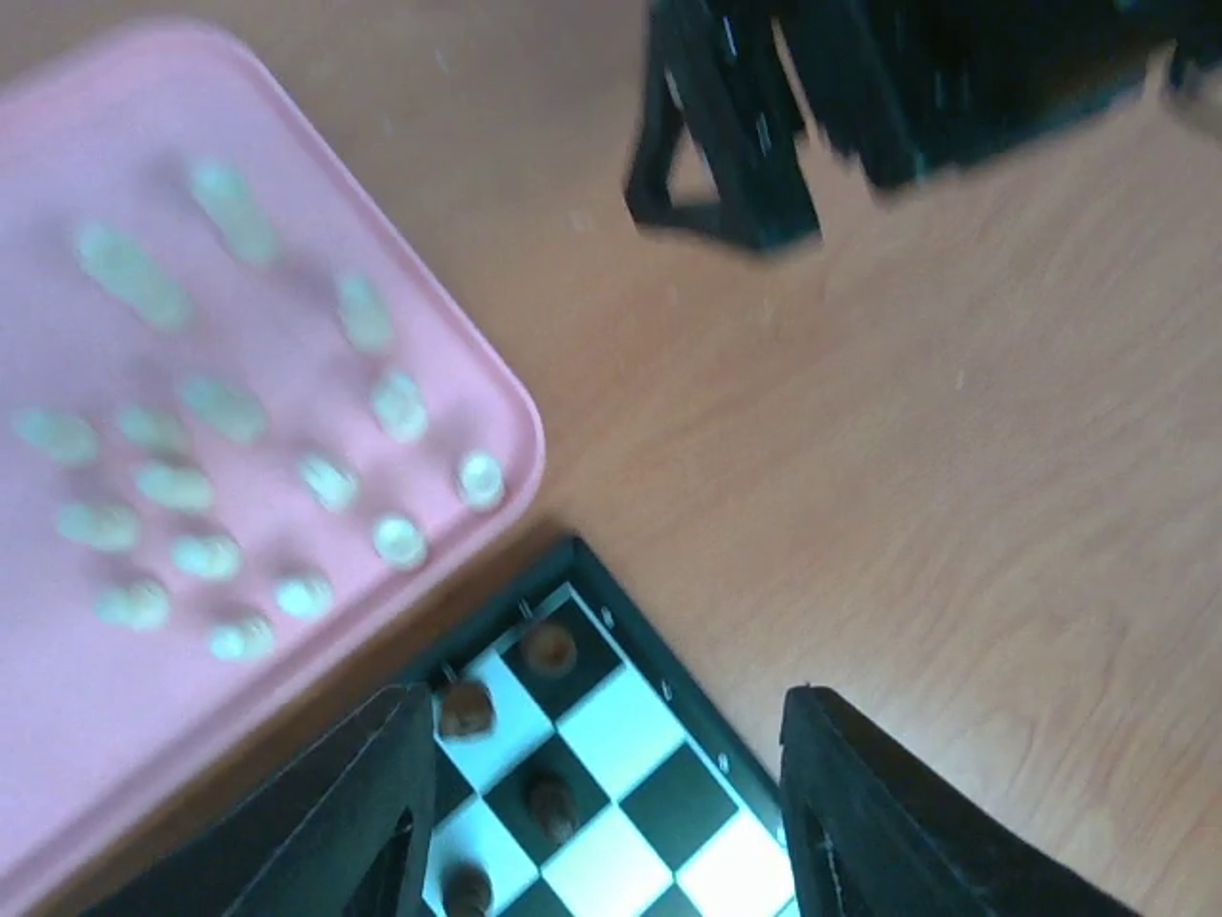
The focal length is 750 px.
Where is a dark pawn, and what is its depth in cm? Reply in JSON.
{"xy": [468, 889], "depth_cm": 22.9}
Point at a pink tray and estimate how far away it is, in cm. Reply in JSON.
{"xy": [117, 715], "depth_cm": 23.7}
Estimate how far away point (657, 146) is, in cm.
20.8
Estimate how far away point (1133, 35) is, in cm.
14.1
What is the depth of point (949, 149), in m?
0.156
